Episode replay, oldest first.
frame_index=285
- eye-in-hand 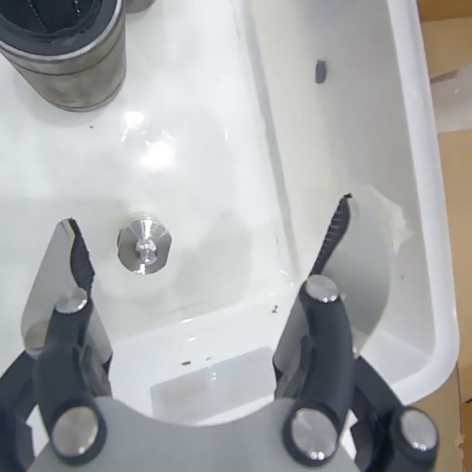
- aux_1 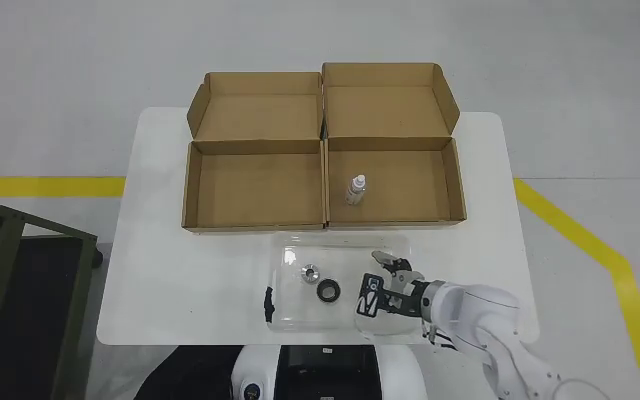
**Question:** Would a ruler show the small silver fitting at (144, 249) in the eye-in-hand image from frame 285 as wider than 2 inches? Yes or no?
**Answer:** no

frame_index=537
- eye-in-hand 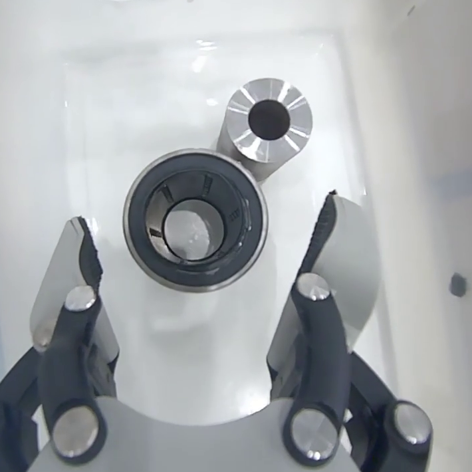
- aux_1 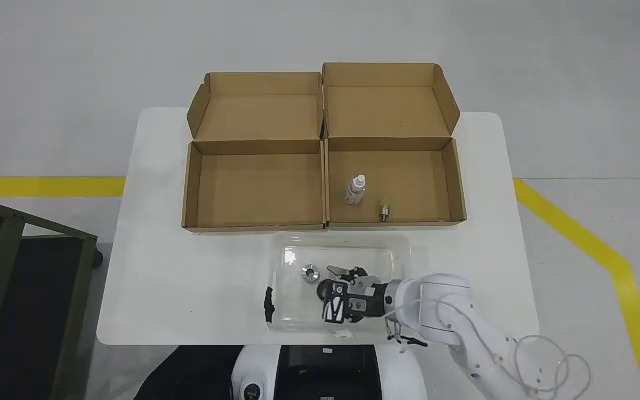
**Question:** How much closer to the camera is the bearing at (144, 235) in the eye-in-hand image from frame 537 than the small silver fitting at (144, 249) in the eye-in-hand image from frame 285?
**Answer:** 2.7 inches

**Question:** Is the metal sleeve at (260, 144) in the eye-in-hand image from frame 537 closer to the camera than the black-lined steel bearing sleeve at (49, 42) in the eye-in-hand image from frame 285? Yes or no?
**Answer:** no

